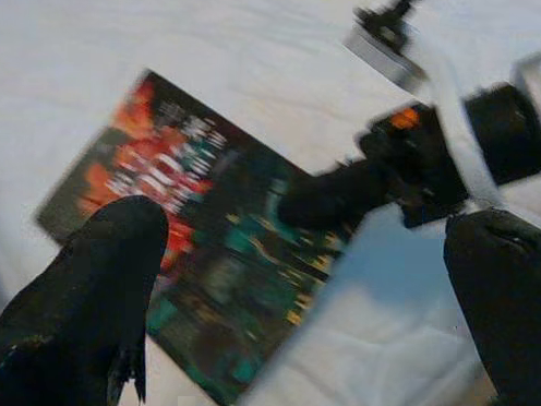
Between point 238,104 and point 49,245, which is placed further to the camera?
point 238,104

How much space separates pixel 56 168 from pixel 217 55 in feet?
0.639

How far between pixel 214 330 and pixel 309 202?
3.95 inches

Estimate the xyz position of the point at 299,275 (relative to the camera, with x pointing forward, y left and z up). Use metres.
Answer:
(0.276, -0.018, -0.045)

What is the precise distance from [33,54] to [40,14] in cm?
7.6

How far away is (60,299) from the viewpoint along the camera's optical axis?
6.3 centimetres

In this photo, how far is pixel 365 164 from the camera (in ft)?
0.781

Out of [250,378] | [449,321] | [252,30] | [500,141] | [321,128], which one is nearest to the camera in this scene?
[500,141]

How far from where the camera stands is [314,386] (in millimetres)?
283

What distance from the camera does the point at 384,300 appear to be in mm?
310

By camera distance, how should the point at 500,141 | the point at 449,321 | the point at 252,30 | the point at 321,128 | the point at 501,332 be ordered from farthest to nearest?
the point at 252,30, the point at 321,128, the point at 449,321, the point at 500,141, the point at 501,332

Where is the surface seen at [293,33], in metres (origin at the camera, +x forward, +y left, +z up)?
(0.474, -0.026, 0.182)

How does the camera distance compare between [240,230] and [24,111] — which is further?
[24,111]

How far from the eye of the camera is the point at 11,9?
0.516 metres

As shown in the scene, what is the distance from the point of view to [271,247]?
28.2 cm

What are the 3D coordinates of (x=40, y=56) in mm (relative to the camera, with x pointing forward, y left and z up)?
(460, 240, 154)

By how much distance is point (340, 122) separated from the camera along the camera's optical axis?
397 mm

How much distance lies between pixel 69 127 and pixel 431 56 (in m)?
0.320

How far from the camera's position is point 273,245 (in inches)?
11.11

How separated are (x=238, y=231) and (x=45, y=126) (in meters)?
0.230

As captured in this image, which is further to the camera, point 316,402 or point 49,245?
point 49,245

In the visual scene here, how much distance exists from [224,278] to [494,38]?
38.4 centimetres

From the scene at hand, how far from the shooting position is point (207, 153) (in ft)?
0.993
